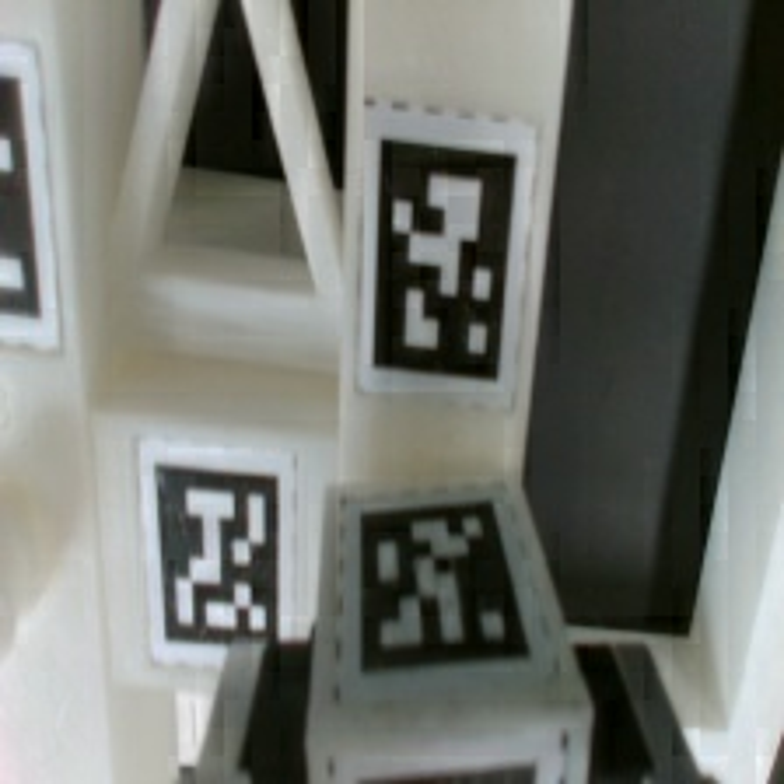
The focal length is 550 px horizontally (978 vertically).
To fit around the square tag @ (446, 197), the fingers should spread 2.8 cm.
